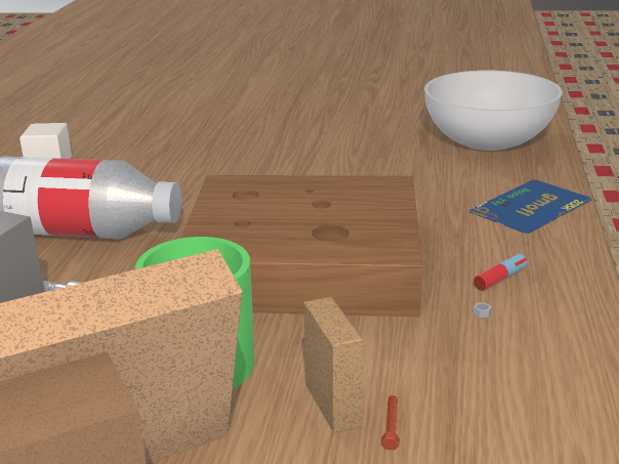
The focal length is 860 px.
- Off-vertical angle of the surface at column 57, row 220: 11 deg
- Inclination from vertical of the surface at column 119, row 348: 17 deg
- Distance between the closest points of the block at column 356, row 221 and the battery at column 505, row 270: 3.6 centimeters
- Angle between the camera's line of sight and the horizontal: 27 deg
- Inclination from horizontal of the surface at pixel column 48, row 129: 0 deg
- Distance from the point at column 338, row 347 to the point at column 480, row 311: 14.9 centimeters
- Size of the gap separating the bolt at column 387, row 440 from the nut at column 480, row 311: 10.3 centimeters
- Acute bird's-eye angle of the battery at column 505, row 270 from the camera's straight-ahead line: 48 deg
